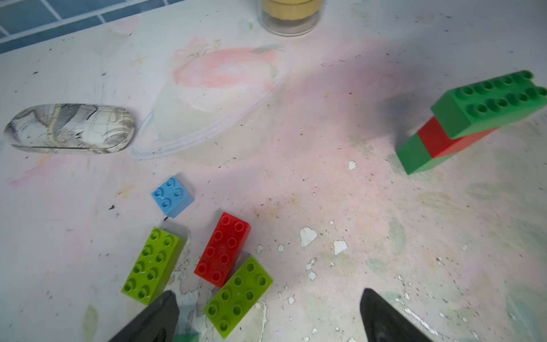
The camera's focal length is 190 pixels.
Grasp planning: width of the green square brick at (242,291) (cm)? 3.1 centimeters.
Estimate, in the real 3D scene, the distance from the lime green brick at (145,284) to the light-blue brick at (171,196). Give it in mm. 84 millimeters.
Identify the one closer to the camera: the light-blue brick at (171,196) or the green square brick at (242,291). The green square brick.
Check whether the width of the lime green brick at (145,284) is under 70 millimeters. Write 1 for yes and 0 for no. 1
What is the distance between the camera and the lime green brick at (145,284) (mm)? 188 millimeters.
